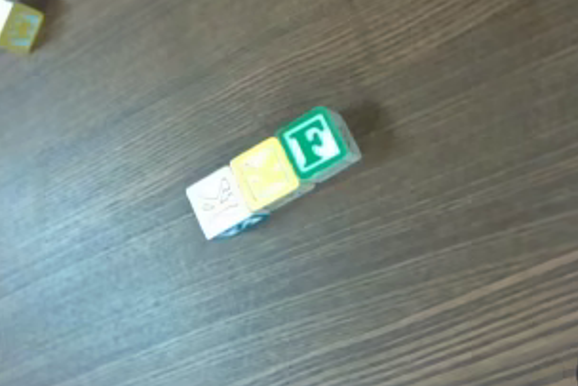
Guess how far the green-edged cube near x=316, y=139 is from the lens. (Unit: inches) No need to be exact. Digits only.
12
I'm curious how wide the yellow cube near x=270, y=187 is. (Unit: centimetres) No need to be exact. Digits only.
3
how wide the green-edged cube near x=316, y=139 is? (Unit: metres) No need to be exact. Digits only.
0.03
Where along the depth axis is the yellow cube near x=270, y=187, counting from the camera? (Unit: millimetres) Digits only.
315
